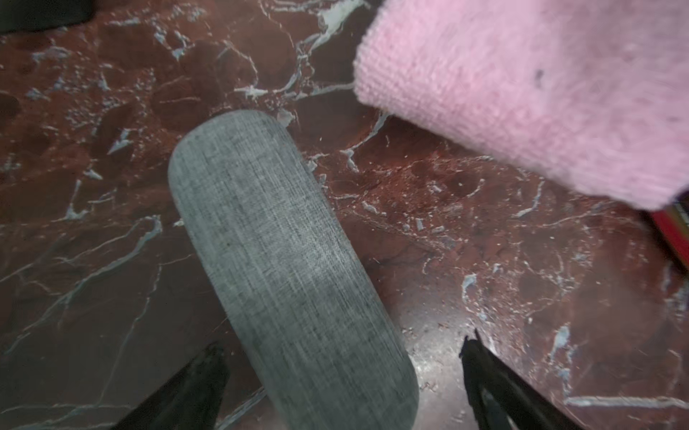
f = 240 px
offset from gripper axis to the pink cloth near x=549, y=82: Right: 6 centimeters and up: 9 centimeters
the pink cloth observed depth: 7 centimeters
